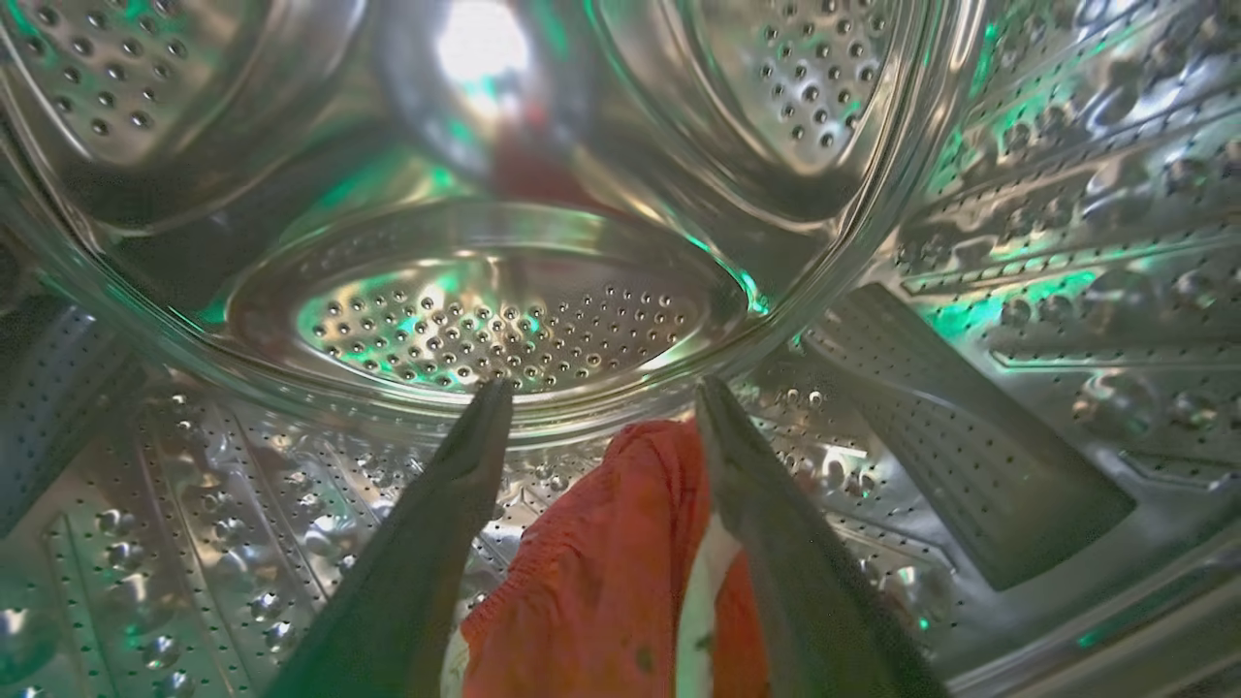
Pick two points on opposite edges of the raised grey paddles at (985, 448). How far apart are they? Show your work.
True span ≈ 15.4 cm
Opposite edges: (857, 289), (1072, 555)
Apparent span = sqrt((1072 - 857)^2 + (555 - 289)^2) = 342 px
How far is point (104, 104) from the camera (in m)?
0.205
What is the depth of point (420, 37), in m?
0.221
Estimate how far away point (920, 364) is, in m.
0.225
